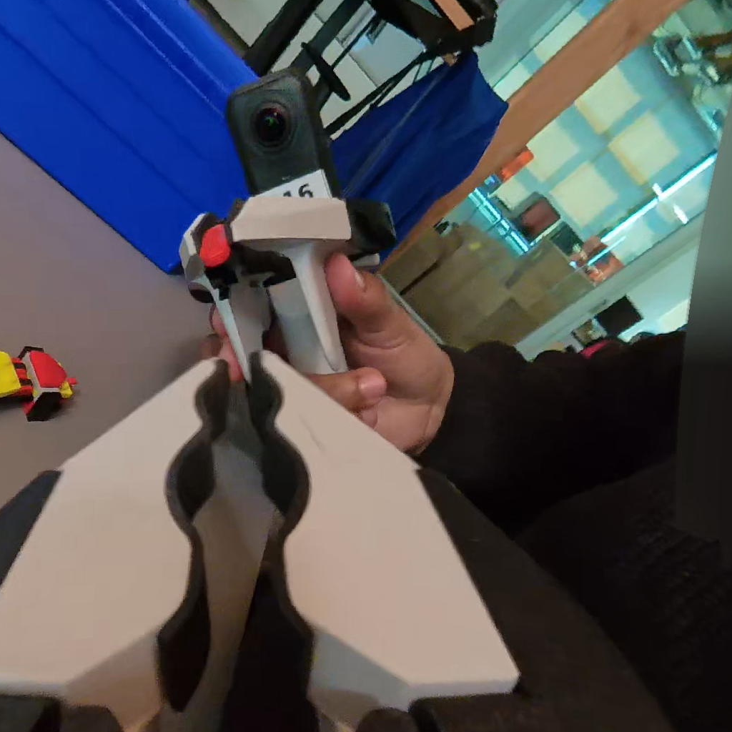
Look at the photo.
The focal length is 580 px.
[request] How much extra depth does pixel (587,317) have over pixel (32,319) (feet)?
[reply] around 12.2 ft
[request] Let me know the depth of pixel (549,583). [feet]
[reply] around 0.3 ft
[request] Please verify whether the lens is less than 10 ft from pixel (504,274). Return a boolean.
[reply] false
[request] If you measured from the camera, would pixel (647,97) or pixel (617,590) be closer?
[reply] pixel (617,590)
[request] Can you measure pixel (587,317) to pixel (647,97) (feet)?
[reply] around 8.7 ft
[request] What distance is pixel (299,23) from the camera at (feet)?
[reply] around 4.9 ft
